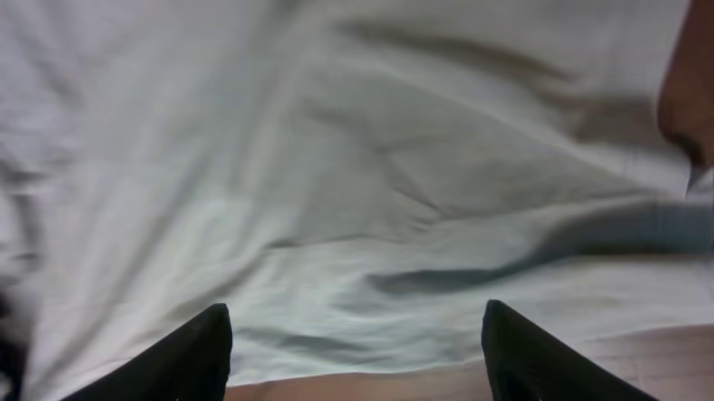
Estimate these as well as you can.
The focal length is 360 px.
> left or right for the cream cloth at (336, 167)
left
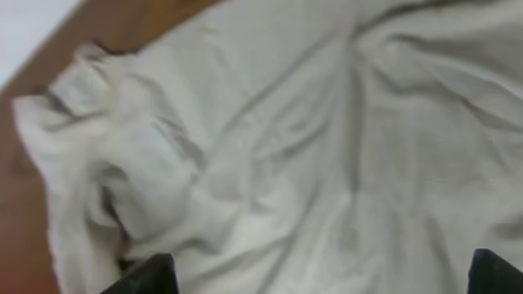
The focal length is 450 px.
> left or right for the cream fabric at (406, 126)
right
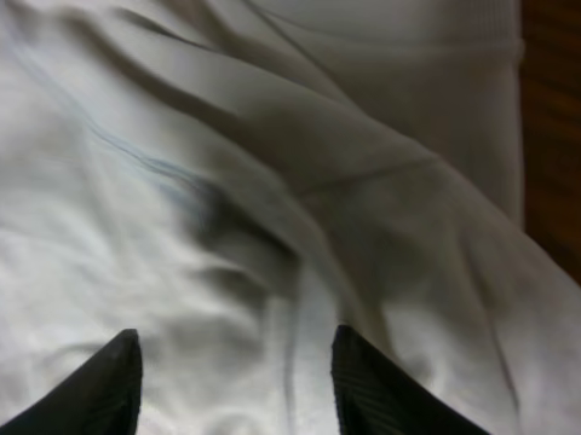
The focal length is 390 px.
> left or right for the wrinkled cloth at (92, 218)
left
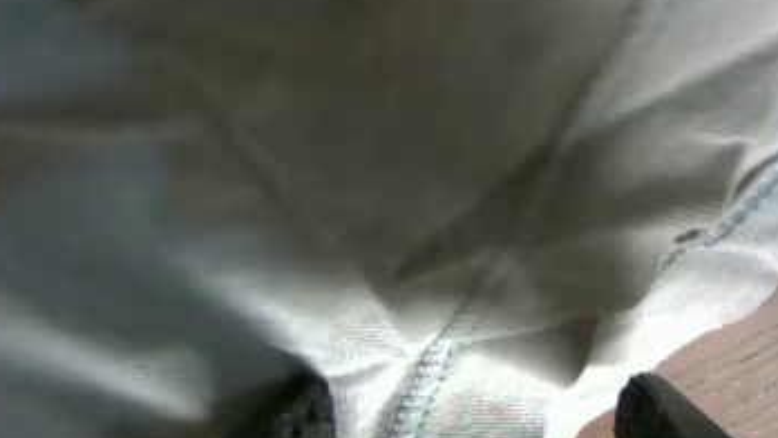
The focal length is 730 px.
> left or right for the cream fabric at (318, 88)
left
